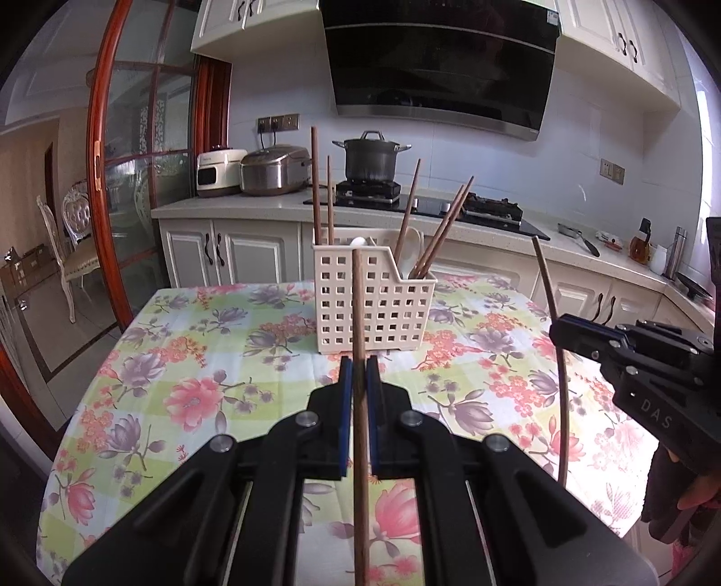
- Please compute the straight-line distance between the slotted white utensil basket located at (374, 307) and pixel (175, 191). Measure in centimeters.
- 151.9cm
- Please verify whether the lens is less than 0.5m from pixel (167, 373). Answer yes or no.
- Yes
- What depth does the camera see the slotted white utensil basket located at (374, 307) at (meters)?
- 0.333m
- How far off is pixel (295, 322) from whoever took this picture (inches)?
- 16.7in
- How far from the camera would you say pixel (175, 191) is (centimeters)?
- 124.0cm
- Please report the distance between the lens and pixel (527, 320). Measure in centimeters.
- 46.7cm
